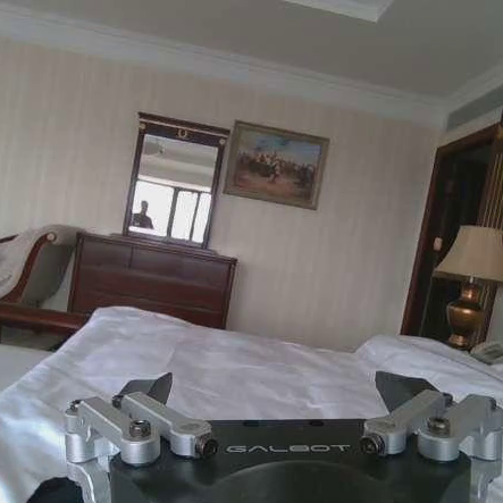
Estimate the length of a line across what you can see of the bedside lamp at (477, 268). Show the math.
Actual span ≈ 58.6 cm
Endpoints: (447, 319), (501, 231)
Span in the image = √((501 - 447)² + (319 - 231)²) = 103 px
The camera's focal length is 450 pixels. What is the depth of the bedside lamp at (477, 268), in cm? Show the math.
Distance from the camera = focal length × actual span / span in the image = 450 × 58.6 / 103 = 256.0 cm
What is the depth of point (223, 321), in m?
3.334
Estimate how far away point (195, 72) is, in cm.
362.8
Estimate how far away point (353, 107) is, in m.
3.764
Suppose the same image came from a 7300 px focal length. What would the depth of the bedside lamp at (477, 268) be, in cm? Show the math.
Distance from the camera = focal length × actual span / span in the image = 7300 × 58.6 / 103 = 4153.2 cm
